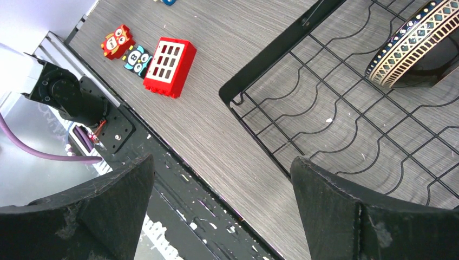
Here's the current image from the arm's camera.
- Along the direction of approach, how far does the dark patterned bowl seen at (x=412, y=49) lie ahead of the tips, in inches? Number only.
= 5
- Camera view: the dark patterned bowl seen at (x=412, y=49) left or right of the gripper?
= right
